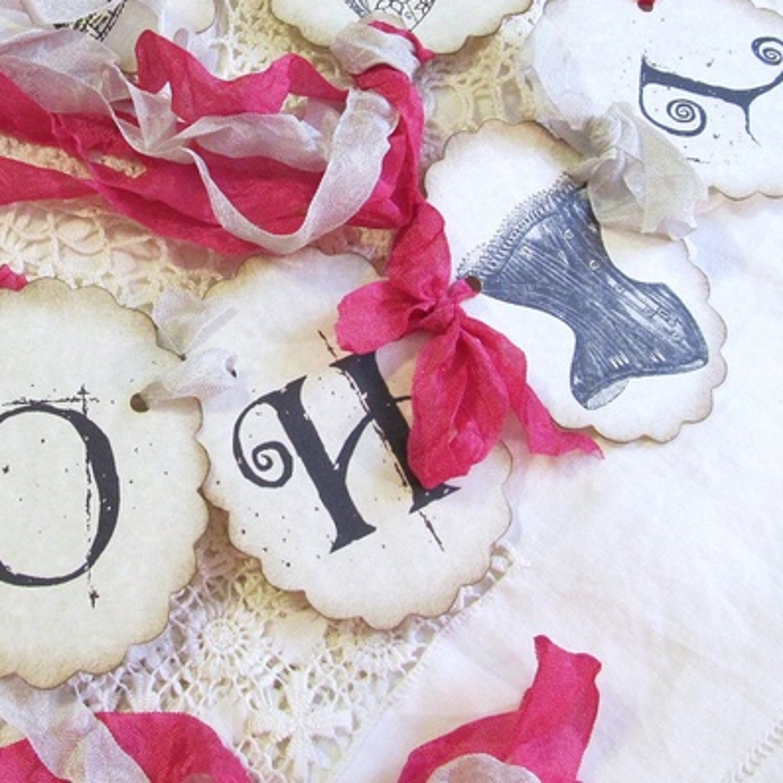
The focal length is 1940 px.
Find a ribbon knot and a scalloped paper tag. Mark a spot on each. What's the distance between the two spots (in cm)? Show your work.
Ribbon knot: pixel (448, 359), depth ≈ 41.7 cm
Scalloped paper tag: pixel (44, 486), depth ≈ 41.3 cm
Gap across the image ≈ 9.1 cm
Depth gap = 41.7 - 41.3 = 0.4 cm
Distance = sqrt(gap across the image^2 + depth gap^2) = sqrt(9.1^2 + 0.4^2) = 9.1 cm
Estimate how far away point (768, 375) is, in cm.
43.5
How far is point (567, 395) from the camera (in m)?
0.425
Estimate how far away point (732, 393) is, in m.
0.433
